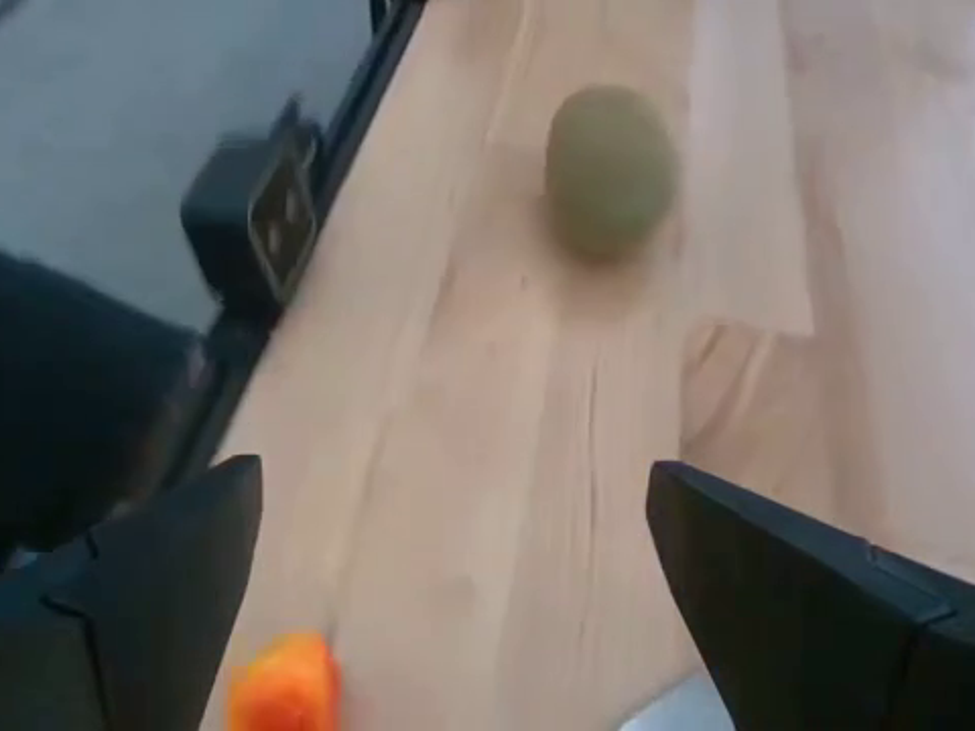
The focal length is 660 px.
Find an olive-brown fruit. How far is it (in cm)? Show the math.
Location: (610, 155)
Endpoints: (611, 86), (611, 256)
Apparent size = 256 − 86 = 170 px
Real size ≈ 6.6 cm
Depth = focal length × real size / apparent size = 660 × 6.6 / 170 = 25.6 cm
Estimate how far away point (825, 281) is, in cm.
25.1
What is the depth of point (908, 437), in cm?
21.2
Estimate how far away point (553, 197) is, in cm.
24.9
